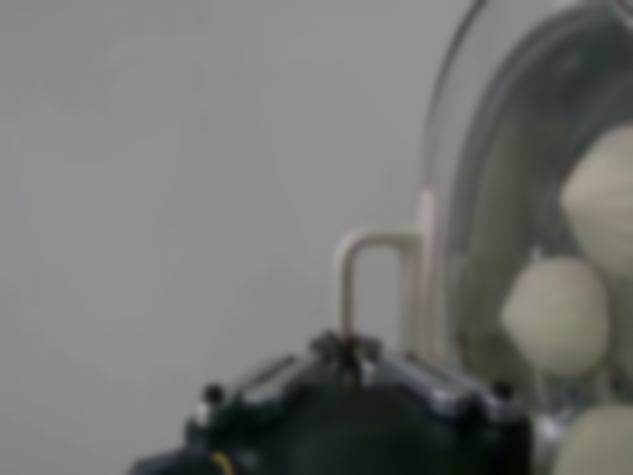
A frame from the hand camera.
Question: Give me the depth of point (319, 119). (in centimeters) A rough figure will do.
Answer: Roughly 51 centimetres from the viewpoint.

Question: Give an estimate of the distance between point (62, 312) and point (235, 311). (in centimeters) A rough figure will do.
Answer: I'd say 23 centimetres.

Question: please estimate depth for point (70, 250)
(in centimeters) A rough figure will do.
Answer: Somewhere near 55 centimetres.

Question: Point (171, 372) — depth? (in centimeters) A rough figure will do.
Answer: About 54 centimetres.

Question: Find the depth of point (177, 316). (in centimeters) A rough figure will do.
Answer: Approximately 54 centimetres.

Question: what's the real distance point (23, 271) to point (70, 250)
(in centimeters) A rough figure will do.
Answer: Around 7 centimetres, point to point.

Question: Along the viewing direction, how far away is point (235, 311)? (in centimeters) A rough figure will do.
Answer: About 54 centimetres.

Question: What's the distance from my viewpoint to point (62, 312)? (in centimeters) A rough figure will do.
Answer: The depth is 55 centimetres.

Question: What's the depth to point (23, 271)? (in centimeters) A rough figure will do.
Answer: About 55 centimetres.

